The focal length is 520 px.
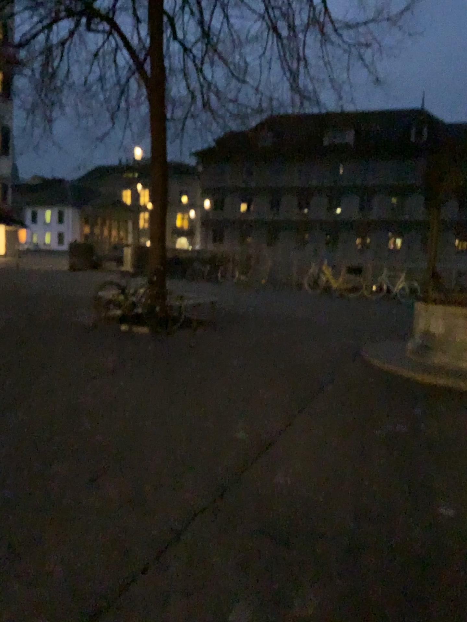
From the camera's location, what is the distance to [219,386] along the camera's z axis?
4938mm

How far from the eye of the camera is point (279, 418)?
165 inches

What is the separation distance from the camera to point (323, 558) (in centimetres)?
226

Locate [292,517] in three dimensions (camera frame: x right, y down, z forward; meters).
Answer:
(0.30, 1.06, 2.60)

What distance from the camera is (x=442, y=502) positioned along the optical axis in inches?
114

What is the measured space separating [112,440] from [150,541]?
122 cm

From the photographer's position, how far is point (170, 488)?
9.27 feet

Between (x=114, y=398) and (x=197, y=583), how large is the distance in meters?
2.41

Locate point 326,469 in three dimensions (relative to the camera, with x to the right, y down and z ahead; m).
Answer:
(0.58, 1.02, 3.23)

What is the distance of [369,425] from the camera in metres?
4.15

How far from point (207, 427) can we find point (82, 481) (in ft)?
3.90

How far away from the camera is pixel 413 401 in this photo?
16.3 feet

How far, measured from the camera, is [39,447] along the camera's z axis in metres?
3.22

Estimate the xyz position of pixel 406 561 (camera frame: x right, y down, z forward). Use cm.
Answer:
(76, 113, 231)

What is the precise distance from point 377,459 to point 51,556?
2131mm

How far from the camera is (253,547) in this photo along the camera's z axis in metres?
2.33
